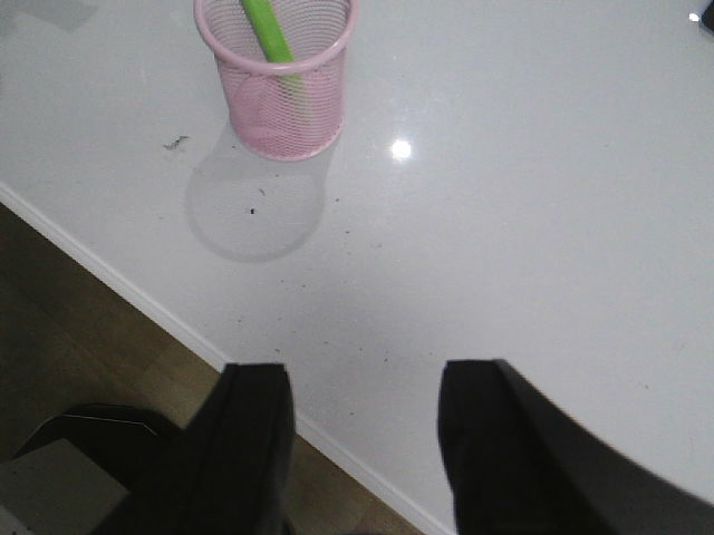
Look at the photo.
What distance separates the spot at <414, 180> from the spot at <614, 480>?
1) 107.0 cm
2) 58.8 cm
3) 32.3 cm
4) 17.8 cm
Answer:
3
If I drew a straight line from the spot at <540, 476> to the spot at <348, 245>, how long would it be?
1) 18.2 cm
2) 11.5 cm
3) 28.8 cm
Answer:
3
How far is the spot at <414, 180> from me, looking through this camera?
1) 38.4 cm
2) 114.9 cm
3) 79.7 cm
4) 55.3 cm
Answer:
1
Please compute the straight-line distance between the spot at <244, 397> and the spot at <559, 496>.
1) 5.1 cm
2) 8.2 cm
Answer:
1
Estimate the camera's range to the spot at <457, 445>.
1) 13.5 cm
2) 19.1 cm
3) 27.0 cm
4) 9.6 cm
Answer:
4
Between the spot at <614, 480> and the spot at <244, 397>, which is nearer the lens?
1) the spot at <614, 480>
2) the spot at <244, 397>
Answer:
1
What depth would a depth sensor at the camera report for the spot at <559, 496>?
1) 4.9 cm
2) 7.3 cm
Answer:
2
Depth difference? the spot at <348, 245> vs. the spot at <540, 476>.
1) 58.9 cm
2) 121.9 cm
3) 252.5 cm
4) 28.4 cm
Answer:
4
